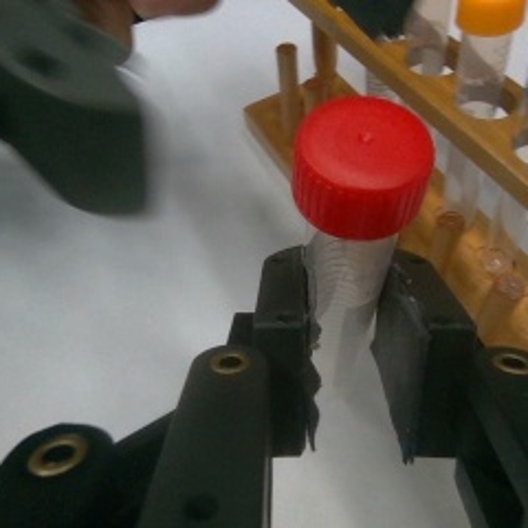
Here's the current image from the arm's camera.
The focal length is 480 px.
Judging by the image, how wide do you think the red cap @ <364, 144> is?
16 millimetres
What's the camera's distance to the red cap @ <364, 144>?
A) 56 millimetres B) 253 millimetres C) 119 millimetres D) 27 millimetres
A) 56 millimetres
